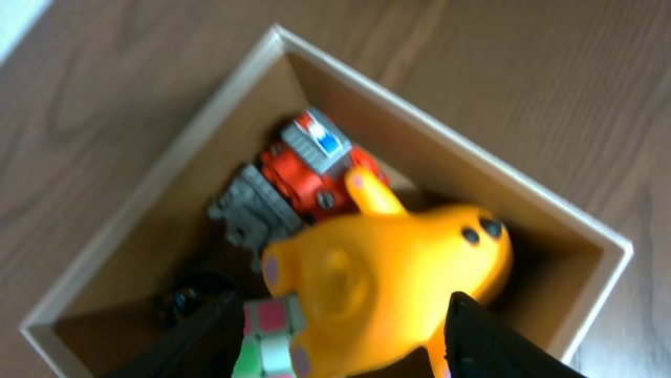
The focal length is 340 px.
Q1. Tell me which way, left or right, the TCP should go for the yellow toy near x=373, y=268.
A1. right

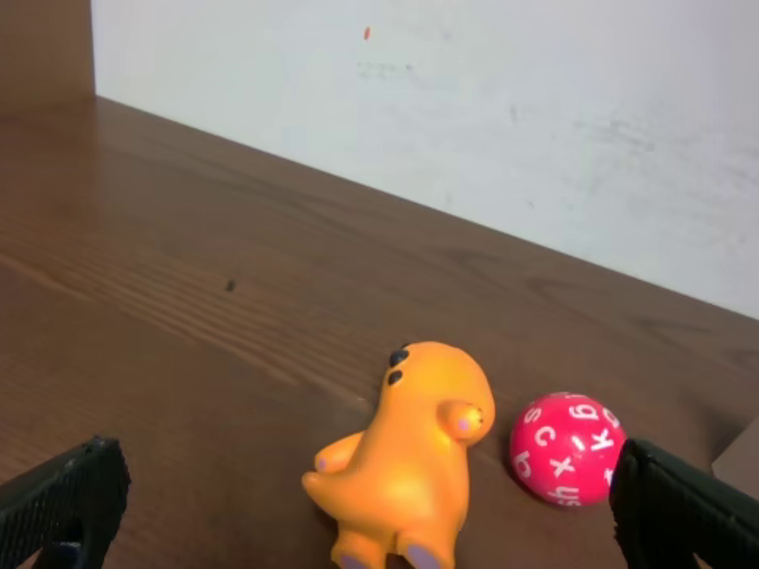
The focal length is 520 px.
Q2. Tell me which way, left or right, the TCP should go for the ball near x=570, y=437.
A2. right

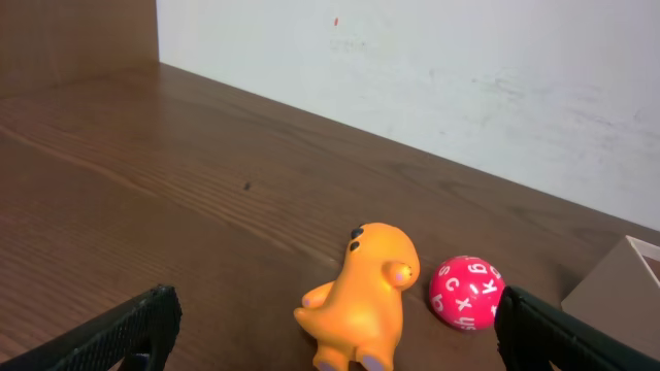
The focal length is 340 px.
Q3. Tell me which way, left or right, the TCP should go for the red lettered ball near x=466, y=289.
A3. right

